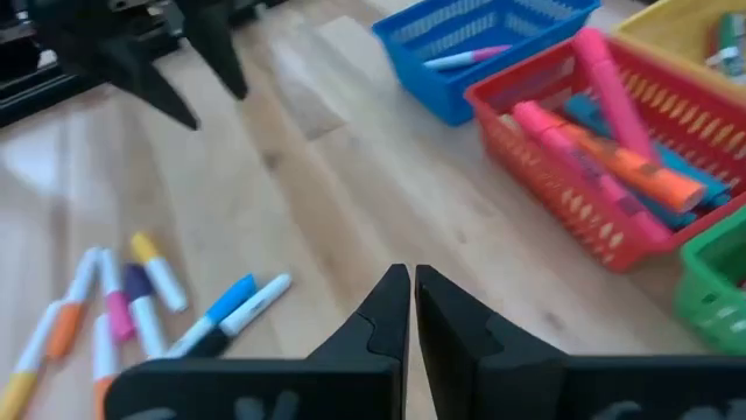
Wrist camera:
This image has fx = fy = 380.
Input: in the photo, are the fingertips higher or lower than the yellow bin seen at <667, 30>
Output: Lower
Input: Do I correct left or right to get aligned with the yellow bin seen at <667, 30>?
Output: Right
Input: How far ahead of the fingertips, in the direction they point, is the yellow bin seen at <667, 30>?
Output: Approx. 0.231 m
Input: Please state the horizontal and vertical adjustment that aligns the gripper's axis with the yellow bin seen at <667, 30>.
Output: Right: 0.220 m / up: 0.085 m
